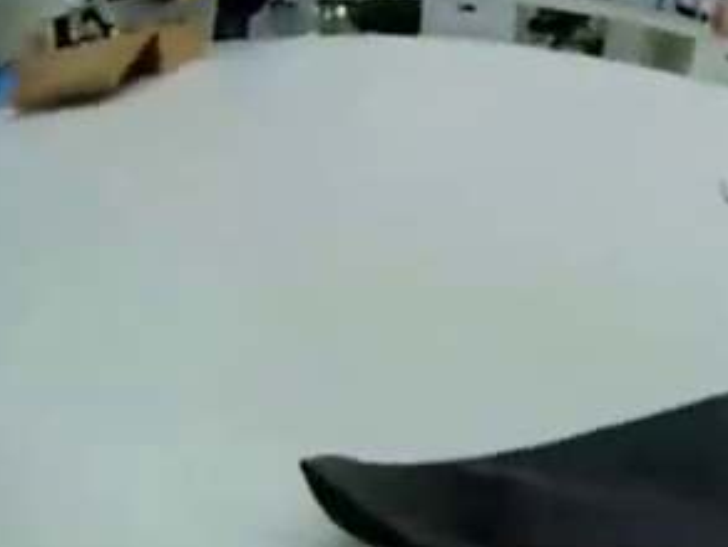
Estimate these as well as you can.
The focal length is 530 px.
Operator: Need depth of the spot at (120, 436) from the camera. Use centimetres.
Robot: 22.2 cm
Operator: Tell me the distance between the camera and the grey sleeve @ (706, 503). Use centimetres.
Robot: 15.9 cm
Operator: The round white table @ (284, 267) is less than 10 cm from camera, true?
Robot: no
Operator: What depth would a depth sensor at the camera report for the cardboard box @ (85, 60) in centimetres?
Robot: 78.8 cm
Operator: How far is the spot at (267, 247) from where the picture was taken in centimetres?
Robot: 35.0 cm
